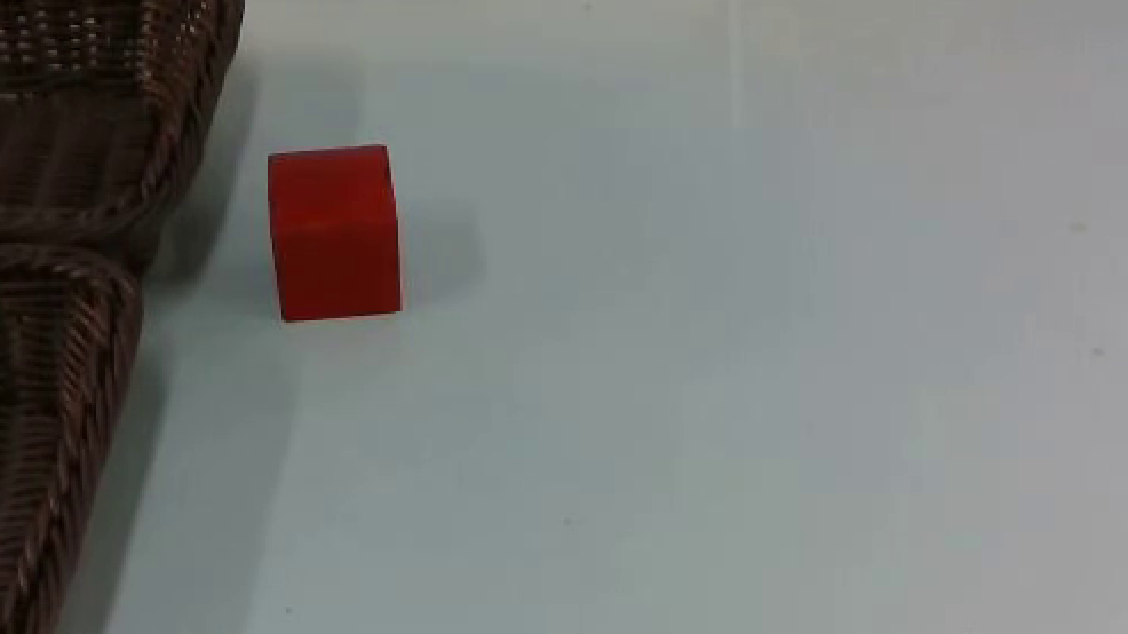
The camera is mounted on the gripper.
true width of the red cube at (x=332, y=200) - 4.8 cm
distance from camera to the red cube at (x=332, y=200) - 54.6 cm
